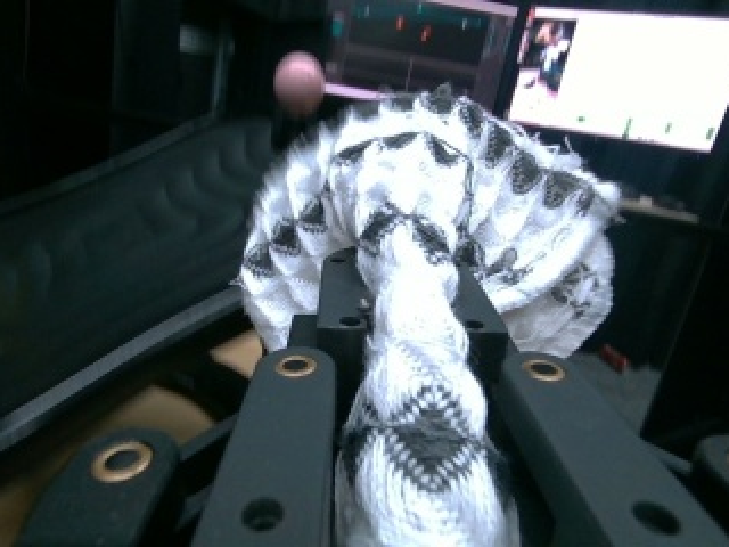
the lit monitor at (632, 74) observed depth (metres)	1.4
the point at (331, 333) or the point at (274, 37) in front	point at (331, 333)
lens-to-point at (146, 126) distance (metres)	1.3
